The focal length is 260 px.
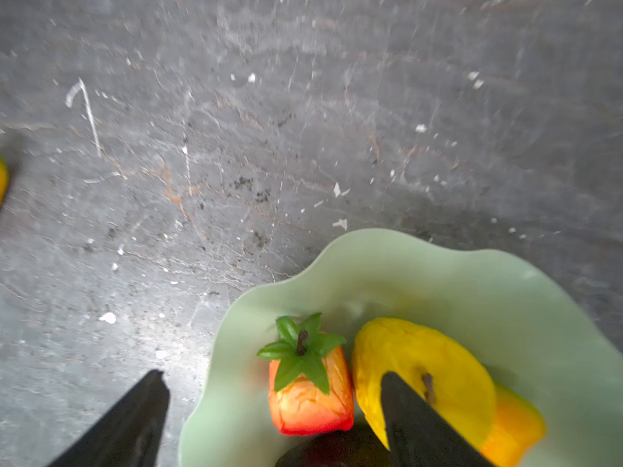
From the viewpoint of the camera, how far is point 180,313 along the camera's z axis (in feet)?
0.638

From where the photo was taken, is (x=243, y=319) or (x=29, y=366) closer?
(x=243, y=319)

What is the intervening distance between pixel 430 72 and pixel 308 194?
127 mm

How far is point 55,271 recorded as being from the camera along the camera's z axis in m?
0.196

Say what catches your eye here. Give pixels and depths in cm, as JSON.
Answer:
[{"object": "mint-green fruit bowl", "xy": [522, 290], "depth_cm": 14.2}, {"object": "yellow round fruit", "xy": [421, 355], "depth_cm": 13.5}, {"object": "strawberry", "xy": [306, 395], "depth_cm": 13.5}, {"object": "orange elongated fruit", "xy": [514, 429], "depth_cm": 14.0}]

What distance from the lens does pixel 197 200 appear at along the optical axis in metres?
0.202

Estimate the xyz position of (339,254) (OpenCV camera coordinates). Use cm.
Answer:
(1.4, 1.0, 14.0)

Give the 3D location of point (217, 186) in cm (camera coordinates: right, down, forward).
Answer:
(-7.6, -3.5, 20.3)

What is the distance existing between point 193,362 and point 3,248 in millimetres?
193

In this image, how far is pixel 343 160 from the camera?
0.206 metres

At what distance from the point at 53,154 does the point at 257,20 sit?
20.6 centimetres

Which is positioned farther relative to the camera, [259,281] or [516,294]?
[259,281]

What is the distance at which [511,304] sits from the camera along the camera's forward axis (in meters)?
0.146

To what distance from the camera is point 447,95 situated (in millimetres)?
212

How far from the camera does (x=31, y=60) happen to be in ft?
0.690

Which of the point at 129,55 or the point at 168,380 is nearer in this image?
the point at 168,380

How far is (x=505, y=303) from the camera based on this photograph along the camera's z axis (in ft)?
0.480

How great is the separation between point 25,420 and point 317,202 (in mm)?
289
